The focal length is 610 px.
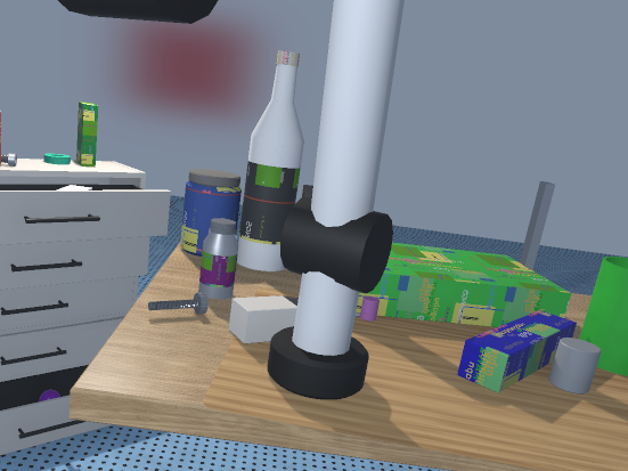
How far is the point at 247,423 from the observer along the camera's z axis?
0.478 meters

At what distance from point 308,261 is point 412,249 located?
419 millimetres

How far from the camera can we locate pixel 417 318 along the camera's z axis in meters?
0.762

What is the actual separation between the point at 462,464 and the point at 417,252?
0.422 meters

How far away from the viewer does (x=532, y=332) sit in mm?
659

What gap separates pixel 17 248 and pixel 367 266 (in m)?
1.126

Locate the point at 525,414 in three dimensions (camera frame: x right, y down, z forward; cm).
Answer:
(19.0, 16.1, 55.2)

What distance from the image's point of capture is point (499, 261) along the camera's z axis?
904 millimetres

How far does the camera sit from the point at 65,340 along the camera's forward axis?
157.5 cm

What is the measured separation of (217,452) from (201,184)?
3.167ft

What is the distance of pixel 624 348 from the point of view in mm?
683

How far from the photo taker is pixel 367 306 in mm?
727

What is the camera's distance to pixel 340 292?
0.511 m

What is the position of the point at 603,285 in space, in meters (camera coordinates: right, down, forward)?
(0.320, 0.057, 0.699)

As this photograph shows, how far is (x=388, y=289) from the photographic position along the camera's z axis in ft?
2.452

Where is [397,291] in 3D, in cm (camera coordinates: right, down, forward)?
(10.2, 6.9, 75.0)
